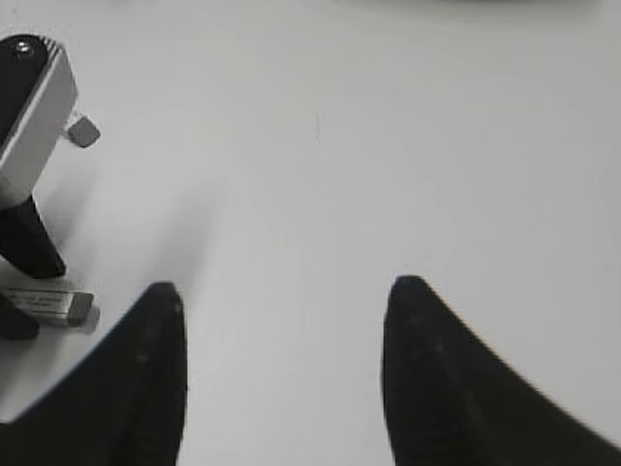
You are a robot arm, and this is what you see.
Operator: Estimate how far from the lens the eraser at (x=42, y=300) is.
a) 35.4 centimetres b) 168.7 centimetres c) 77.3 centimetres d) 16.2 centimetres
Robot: a
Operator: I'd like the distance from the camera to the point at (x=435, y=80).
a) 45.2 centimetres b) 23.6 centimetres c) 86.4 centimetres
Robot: a
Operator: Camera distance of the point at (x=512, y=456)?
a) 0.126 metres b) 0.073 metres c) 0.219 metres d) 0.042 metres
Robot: b
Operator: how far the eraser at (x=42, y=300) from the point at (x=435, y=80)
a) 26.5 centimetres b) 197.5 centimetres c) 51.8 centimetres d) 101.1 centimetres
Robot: a
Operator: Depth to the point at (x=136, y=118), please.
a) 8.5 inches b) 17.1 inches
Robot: b
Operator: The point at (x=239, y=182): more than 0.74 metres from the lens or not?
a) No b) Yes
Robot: a
